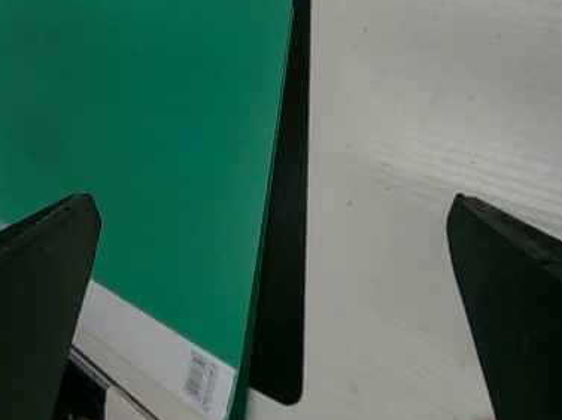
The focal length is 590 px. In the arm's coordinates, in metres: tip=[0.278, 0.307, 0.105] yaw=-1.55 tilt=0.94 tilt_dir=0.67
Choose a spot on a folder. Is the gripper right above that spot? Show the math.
Folder: at (122, 79)
Where the gripper would land: (440, 146)
Offset right in the picture ≈ -0.185 m
Offset up in the picture ≈ 0.019 m
Picture right, in the arm's axes = (cos(yaw), sin(yaw)) = (cos(-1.55), sin(-1.55)) = (0.021, -1.000)
Picture up, in the arm's axes = (-sin(yaw), cos(yaw)) = (1.000, 0.021)
Move = offset right × picture right + offset up × picture up = -0.185 × (0.021, -1.000) + 0.019 × (1.000, 0.021) = (0.015, 0.185) m
New position = tip + move = (0.278, 0.307) + (0.015, 0.185) = (0.293, 0.492) m
Length of the move = √(0.015² + 0.185²) = 0.186 m
Lined up (within 0.02 m)? 0.186 ≥ 0.02, so no
